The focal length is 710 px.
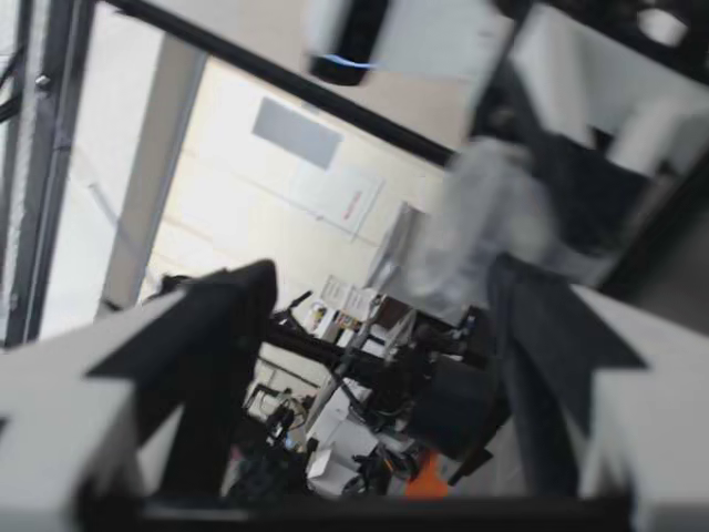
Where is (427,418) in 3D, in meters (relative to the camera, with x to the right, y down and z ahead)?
(0.081, 0.152, 0.757)

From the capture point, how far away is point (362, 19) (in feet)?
0.956

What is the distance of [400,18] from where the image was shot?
0.290 m

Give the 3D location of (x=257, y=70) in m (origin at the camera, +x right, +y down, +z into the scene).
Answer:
(-0.125, -0.275, 0.943)

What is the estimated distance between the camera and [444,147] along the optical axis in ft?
2.775

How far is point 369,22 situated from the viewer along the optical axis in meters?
0.292

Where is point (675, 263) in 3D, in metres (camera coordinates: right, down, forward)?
(0.241, -0.010, 0.525)

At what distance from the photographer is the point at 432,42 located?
0.968ft

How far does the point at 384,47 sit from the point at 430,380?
0.543m

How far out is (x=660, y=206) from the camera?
56.6 cm

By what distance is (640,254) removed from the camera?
0.588 meters

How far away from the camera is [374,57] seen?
301mm

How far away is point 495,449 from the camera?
71.3 centimetres
